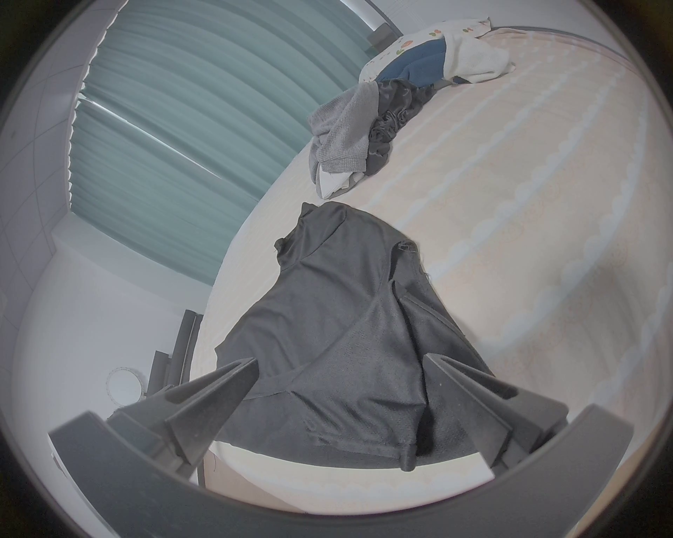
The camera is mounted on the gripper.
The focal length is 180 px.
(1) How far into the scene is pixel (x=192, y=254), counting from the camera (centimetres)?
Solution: approximately 186.2 centimeters
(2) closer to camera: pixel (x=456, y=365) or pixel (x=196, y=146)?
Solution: pixel (x=456, y=365)
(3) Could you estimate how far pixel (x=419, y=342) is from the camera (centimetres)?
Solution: approximately 12.6 centimeters
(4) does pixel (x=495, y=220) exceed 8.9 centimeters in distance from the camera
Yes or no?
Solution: yes
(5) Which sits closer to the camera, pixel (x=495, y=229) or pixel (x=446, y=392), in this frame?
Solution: pixel (x=446, y=392)
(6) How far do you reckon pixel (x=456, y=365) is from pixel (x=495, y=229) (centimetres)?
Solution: approximately 12.4 centimeters
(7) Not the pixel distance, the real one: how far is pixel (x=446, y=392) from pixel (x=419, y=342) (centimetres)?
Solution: approximately 6.4 centimeters
